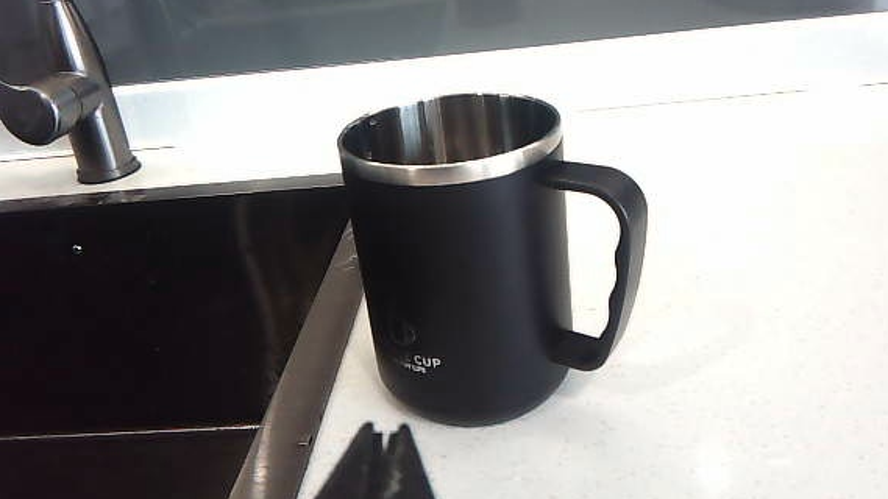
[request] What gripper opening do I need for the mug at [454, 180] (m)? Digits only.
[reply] 0.104
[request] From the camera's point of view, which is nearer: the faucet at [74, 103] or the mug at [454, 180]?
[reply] mug
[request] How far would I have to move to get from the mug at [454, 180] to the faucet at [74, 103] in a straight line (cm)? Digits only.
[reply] 41.5
